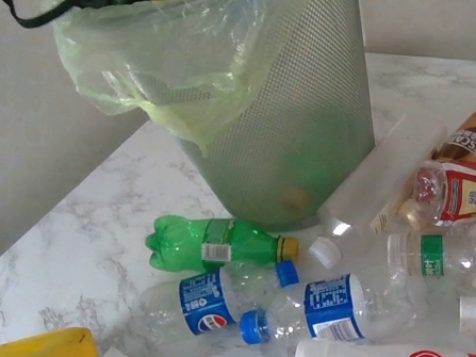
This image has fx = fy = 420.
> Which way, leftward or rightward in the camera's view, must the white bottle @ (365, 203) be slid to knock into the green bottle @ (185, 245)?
leftward
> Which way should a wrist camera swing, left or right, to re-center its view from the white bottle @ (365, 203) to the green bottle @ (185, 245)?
left
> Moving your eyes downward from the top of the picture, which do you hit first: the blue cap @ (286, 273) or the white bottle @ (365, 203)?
the white bottle
